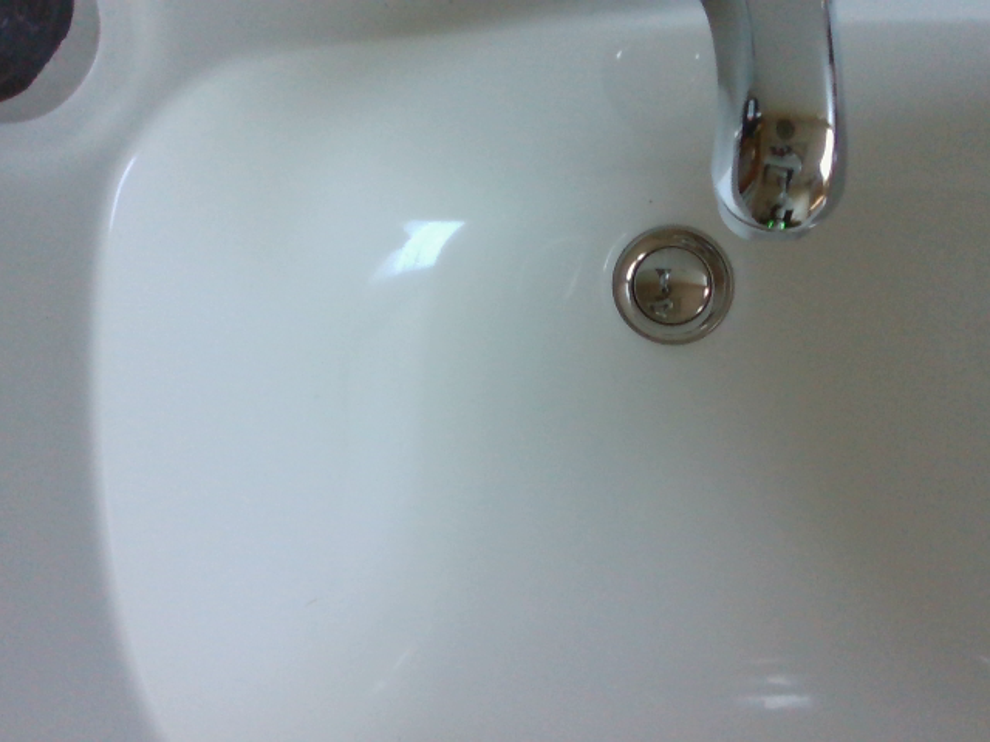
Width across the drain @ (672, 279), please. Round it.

Roughly 2 in

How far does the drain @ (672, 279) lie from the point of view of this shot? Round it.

Roughly 17 in

